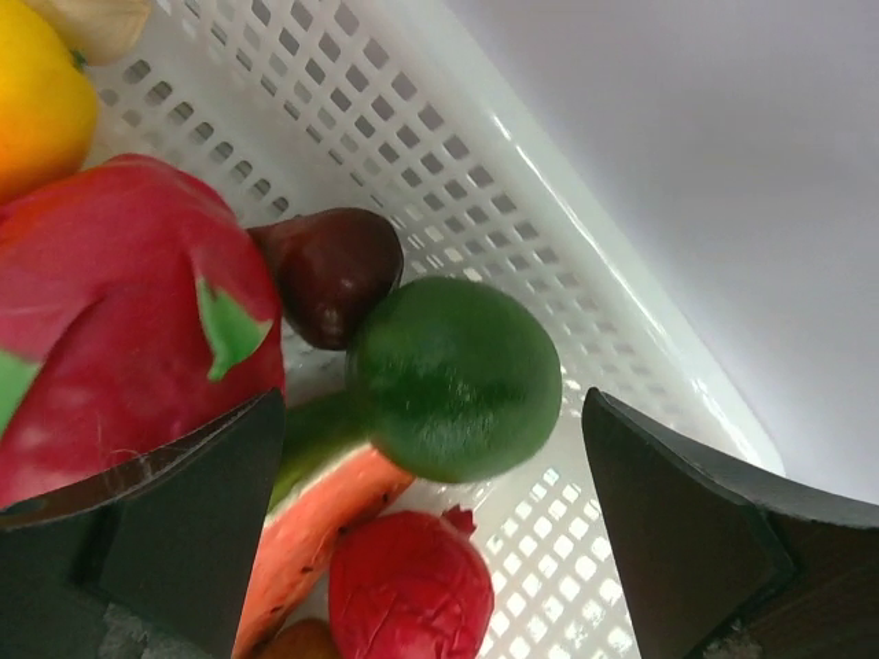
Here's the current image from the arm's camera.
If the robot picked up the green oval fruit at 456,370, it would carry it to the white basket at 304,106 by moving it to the left in the frame.
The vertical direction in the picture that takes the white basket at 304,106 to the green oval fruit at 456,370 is down.
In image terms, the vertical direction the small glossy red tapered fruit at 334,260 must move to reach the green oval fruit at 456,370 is down.
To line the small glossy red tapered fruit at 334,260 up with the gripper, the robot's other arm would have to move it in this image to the right.
